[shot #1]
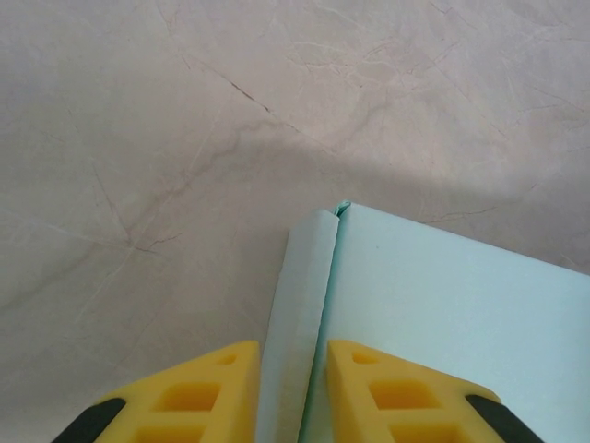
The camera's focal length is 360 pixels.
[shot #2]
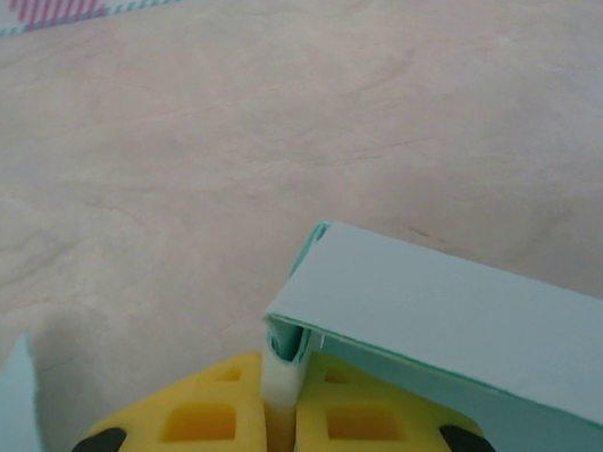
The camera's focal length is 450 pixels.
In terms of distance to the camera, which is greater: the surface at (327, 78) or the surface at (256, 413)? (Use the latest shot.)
the surface at (327, 78)
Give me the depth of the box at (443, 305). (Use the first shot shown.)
10.5 centimetres
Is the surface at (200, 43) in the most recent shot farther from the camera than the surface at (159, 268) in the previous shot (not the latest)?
yes
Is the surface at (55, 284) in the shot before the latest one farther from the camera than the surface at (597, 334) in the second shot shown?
yes
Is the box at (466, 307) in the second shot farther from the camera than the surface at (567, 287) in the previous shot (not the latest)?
no
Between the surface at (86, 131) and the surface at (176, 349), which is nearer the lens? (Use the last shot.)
the surface at (176, 349)
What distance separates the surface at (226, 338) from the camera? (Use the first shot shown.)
12.4 centimetres
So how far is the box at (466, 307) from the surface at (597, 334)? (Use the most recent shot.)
2.0 centimetres
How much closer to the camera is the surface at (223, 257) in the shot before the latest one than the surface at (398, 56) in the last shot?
16.5 centimetres
